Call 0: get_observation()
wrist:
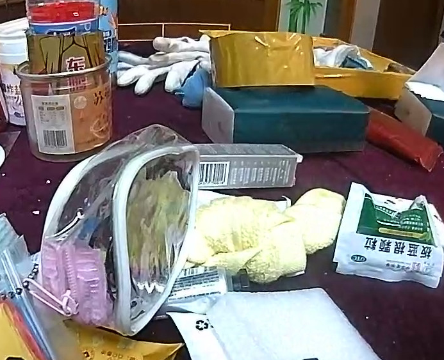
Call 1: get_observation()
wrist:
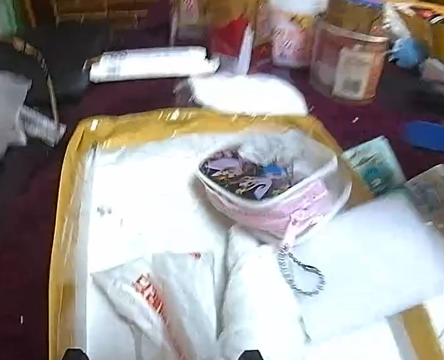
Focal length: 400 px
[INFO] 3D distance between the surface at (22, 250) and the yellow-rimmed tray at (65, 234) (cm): 7.2
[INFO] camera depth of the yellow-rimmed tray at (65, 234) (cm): 19.4
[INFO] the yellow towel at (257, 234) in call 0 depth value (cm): 20.7
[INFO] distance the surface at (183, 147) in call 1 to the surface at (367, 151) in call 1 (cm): 14.6
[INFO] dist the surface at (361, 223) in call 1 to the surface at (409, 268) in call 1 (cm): 3.5
